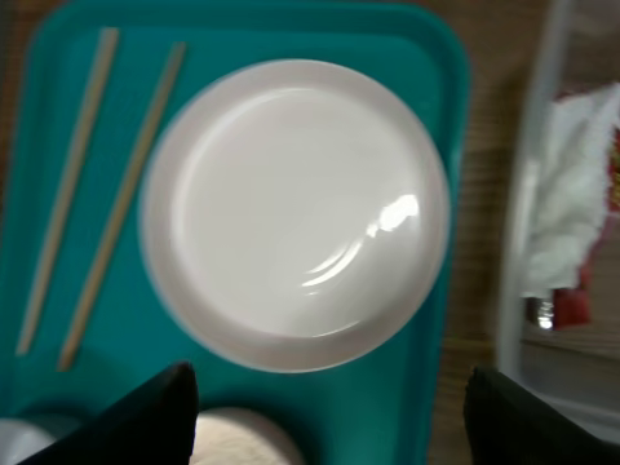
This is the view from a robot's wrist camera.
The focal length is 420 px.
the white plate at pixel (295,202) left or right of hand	left
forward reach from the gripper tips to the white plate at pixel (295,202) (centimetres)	17.3
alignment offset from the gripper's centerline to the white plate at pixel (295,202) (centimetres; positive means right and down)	[-2.2, 2.1]
